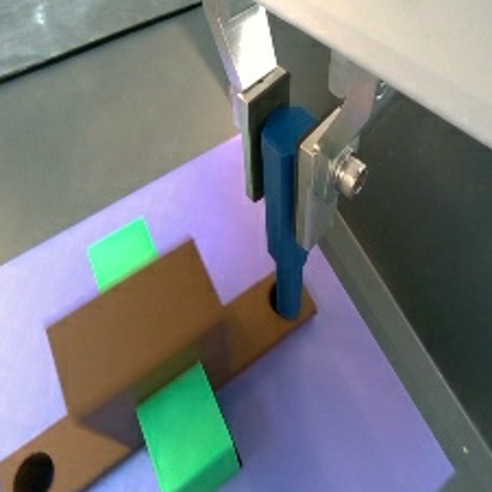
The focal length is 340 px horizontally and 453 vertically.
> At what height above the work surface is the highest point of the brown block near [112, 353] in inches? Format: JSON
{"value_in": 5.2}
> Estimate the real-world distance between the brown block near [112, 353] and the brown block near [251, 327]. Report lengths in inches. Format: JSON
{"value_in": 3.6}
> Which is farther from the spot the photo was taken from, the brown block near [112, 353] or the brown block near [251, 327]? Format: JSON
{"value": "brown block near [251, 327]"}
